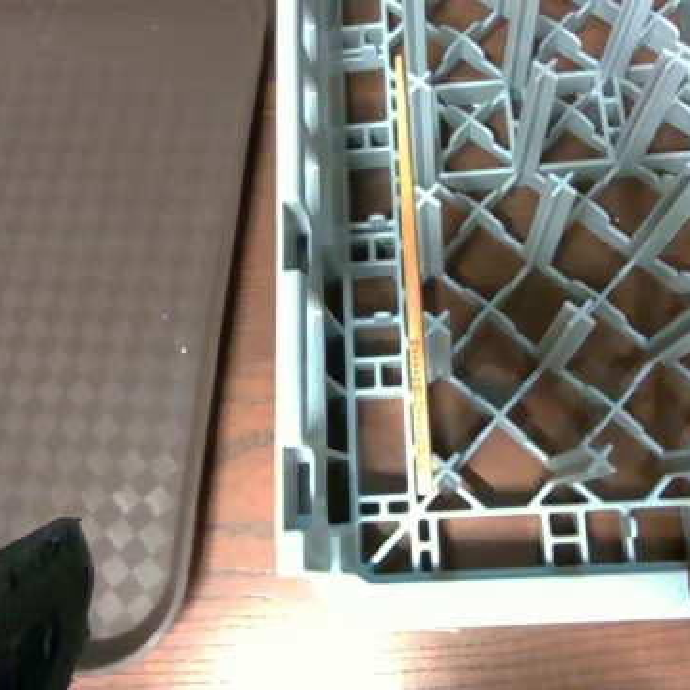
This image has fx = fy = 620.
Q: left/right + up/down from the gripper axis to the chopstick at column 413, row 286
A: Move 13 millimeters to the right and 33 millimeters down.
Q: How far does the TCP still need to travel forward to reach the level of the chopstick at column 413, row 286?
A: Still 222 millimeters.
